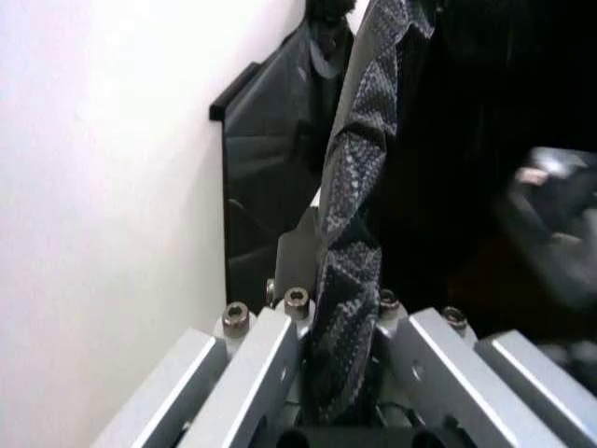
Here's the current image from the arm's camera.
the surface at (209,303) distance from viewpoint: 482 mm
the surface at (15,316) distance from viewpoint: 394 mm
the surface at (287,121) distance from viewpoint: 417 mm
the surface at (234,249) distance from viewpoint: 413 mm
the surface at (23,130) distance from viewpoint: 355 mm
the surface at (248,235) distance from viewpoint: 420 mm
